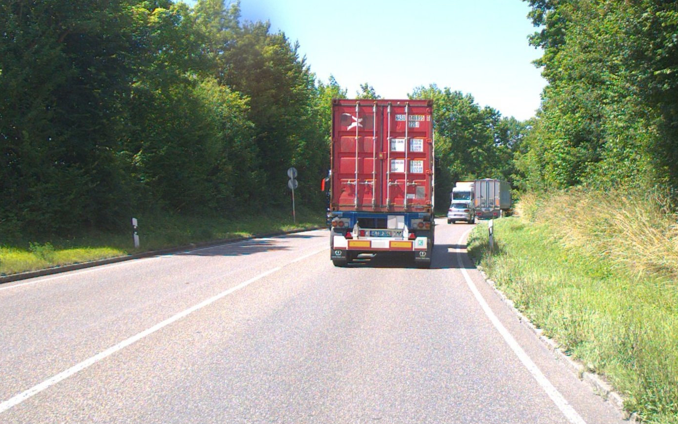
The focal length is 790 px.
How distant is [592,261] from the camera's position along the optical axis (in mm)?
15714

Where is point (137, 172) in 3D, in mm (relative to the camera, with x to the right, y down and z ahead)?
(-8326, -1585, 33414)

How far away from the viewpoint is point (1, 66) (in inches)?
867

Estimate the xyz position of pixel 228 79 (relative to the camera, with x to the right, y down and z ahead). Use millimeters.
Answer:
(-7054, -8121, 51429)

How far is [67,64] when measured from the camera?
82.0 feet

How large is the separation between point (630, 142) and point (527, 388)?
16.5 meters

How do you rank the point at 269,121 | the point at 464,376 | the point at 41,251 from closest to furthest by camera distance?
the point at 464,376, the point at 41,251, the point at 269,121

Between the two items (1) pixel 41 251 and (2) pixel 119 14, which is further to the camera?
(2) pixel 119 14

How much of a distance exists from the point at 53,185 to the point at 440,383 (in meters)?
20.8

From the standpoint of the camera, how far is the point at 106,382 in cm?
643

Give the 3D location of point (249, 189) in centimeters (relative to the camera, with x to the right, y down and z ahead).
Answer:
(-522, -129, 4717)

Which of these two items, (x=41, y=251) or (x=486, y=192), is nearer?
(x=41, y=251)

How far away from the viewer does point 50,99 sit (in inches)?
1059

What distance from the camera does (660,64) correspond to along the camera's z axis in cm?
1388

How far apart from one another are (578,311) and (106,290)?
7520 millimetres

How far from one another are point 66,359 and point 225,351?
143 cm

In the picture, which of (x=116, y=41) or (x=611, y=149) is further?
(x=116, y=41)

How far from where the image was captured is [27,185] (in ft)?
80.5

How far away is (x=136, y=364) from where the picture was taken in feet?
23.7

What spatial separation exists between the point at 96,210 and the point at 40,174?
331cm

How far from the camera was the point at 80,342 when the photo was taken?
8.18m

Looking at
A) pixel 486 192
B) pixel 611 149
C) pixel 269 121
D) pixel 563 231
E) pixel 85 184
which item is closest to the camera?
pixel 563 231

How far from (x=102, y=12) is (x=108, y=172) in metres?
5.71
